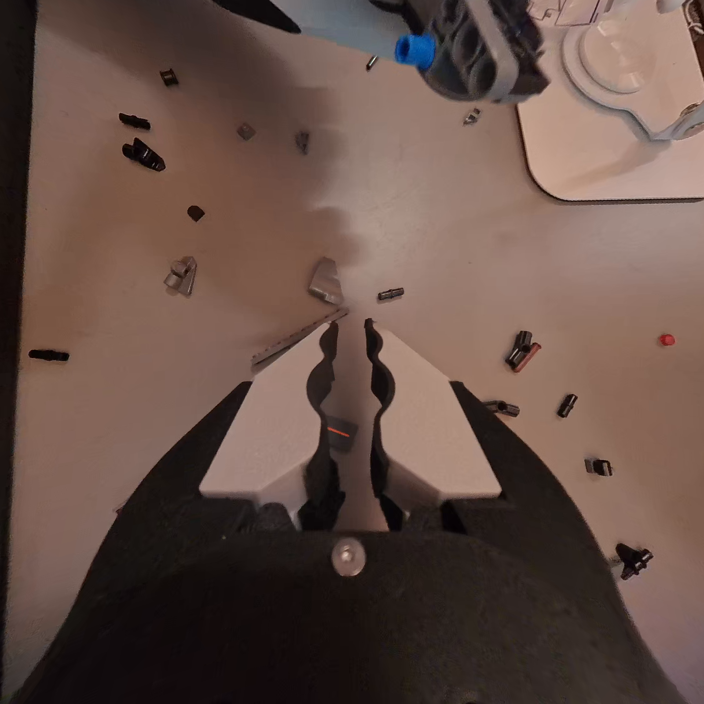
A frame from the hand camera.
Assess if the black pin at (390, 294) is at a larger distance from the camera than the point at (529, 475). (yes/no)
Yes.
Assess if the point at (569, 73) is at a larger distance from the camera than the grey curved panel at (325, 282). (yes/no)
Yes.
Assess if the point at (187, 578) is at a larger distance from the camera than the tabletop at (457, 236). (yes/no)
No.
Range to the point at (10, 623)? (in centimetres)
14.3 centimetres.
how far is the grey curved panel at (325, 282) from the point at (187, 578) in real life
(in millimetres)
153 millimetres.
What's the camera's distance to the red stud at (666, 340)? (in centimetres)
20.4 centimetres.
